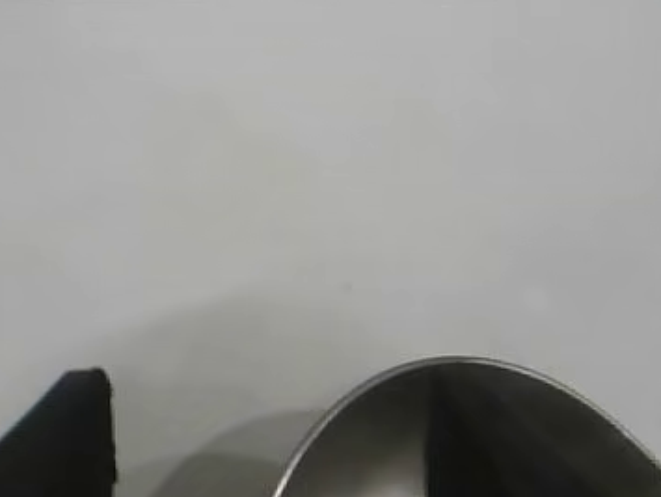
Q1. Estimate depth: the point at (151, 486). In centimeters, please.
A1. 35.1 centimeters

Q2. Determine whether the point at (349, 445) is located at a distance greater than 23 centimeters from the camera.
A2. yep

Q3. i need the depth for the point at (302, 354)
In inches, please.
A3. 16.2 inches

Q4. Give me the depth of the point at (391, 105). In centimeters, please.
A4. 51.2 centimeters

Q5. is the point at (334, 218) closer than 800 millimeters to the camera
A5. yep

